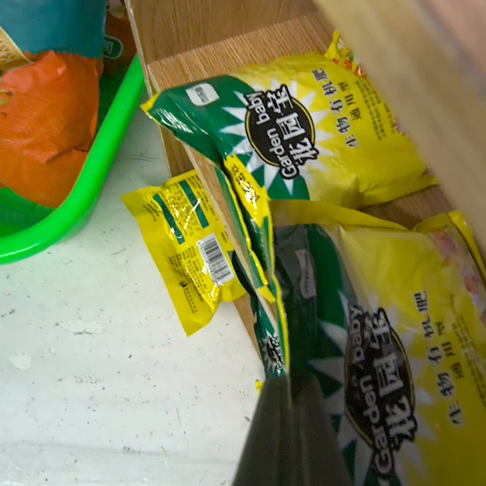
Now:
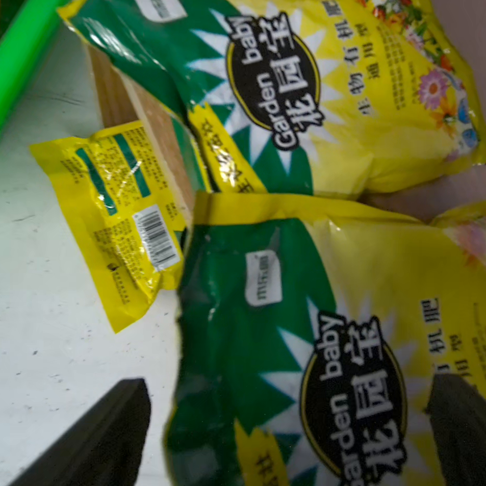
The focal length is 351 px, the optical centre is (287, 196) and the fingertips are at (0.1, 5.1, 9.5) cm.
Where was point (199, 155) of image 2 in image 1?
[231, 188]
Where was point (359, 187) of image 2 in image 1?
[350, 200]
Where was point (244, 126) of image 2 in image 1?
[259, 165]
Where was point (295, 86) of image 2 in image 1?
[295, 133]
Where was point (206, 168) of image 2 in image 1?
[236, 196]
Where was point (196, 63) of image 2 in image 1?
[226, 129]
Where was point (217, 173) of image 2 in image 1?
[243, 199]
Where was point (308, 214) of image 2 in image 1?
[325, 221]
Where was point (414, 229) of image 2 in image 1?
[402, 235]
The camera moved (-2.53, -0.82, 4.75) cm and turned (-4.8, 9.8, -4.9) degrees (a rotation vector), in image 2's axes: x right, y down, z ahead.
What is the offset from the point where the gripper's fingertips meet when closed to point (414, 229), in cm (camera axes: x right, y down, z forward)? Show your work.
Match in image 1: (402, 235)
Lens distortion: small
Corrected for the turn = (402, 235) rotated by (4.8, -9.8, 4.9) degrees = (336, 211)
Parallax in x = 336 - 414 = -78 px
Pixels from centre = 336 - 287 = 49 px
Depth = (focal length * move right - pixels from centre * move ahead) / parallax = (351 * (-2.53) - 49 * 4.75) / (-78) = (-888.03 - 232.75) / (-78) = -1120.78 / (-78) = 14.4 cm
Right of the camera = (x - centre x) * depth / focal length = (414 - 287) * 14.4 / 351 = 5.2 cm
Down from the camera = (y - centre y) * depth / focal length = (229 - 196) * 14.4 / 351 = 1.4 cm
Offset = (right, down, depth) - fingertips = (5.2, 1.4, 14.4) - (0.1, 5.1, 9.5) = (5.1, -3.7, 4.9) cm
If I closed now, would that point be between the fingertips? no
